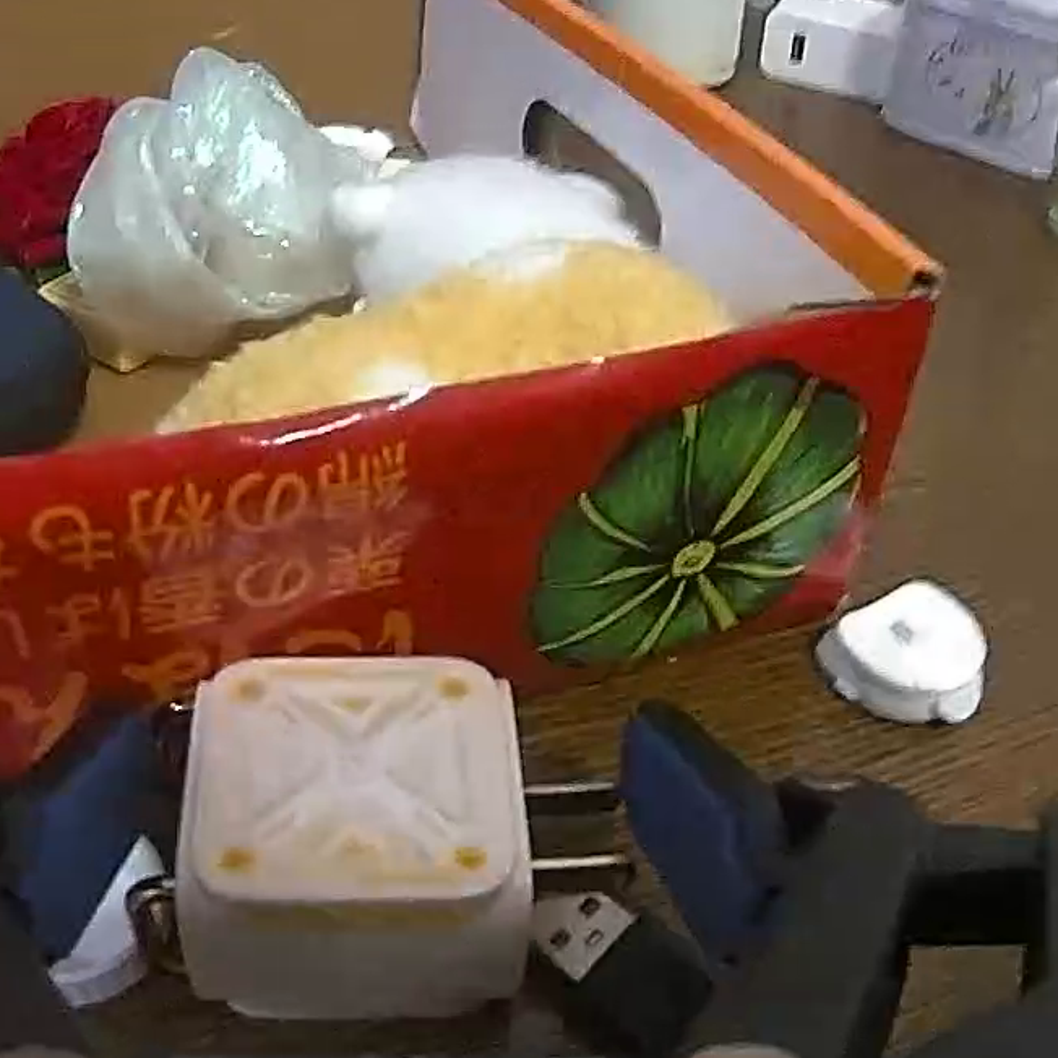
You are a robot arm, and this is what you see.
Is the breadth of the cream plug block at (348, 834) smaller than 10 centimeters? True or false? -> true
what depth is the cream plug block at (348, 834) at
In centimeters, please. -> approx. 13.7 centimeters
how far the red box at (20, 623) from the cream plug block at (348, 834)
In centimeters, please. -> approx. 4.8 centimeters
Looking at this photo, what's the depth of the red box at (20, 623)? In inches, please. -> approx. 5.7 inches
